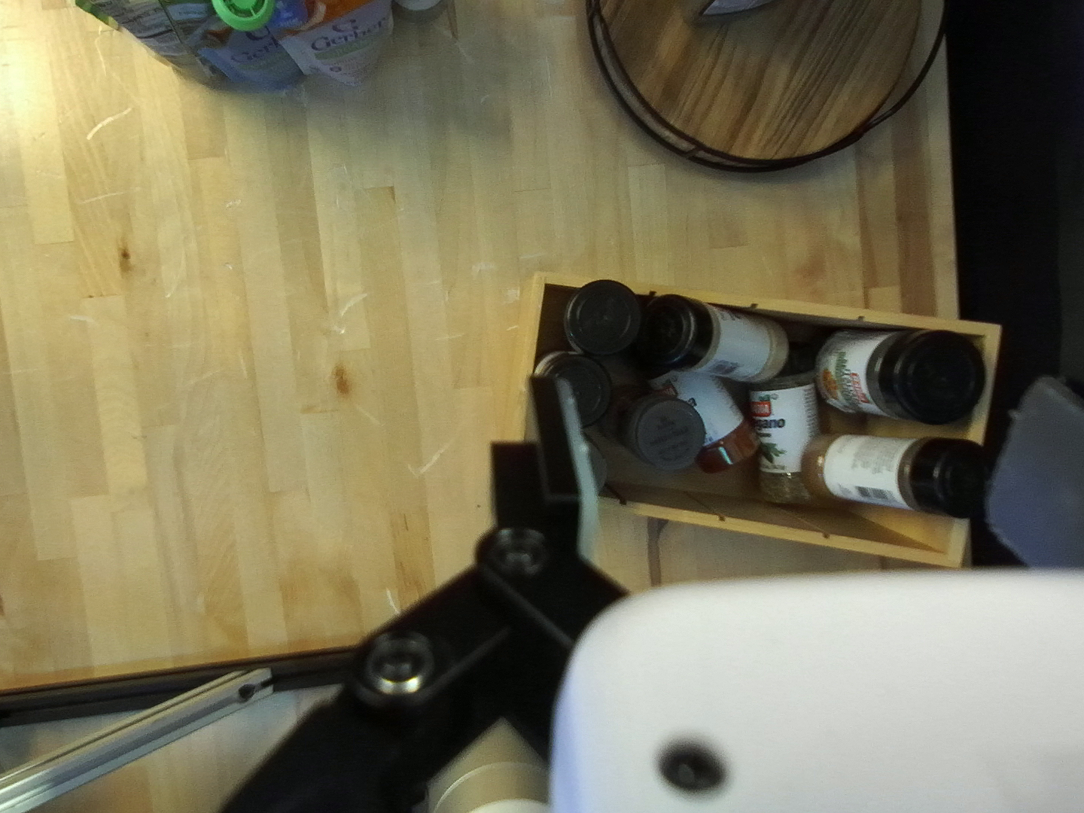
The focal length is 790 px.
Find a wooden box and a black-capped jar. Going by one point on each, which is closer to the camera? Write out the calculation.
Wooden box: pixel (714, 500), depth ≈ 55.2 cm
Black-capped jar: pixel (899, 373), depth ≈ 45.3 cm
Compare the depths: 45.3 < 55.2
Closer to the camera: black-capped jar
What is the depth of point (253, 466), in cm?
57.5
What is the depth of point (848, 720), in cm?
7.3
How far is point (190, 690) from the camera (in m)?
0.571
